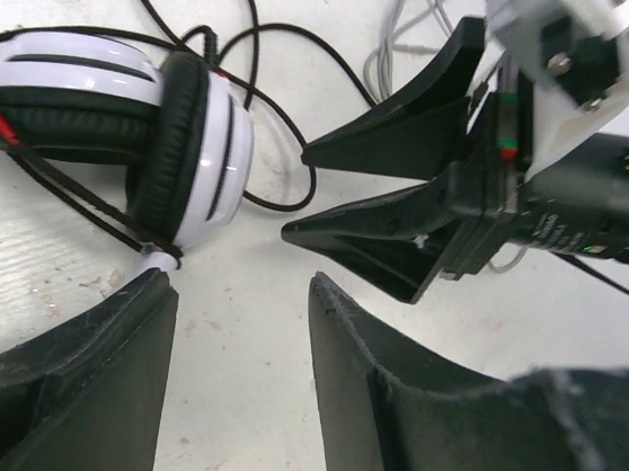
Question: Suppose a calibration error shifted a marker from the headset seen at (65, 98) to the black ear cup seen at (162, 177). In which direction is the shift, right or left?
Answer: right

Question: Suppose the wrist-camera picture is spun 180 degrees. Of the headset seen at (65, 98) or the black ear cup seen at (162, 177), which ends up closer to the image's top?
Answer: the black ear cup

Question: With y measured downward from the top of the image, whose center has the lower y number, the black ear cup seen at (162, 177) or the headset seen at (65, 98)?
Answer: the headset

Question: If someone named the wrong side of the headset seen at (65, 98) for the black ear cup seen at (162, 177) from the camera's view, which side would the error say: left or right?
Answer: left

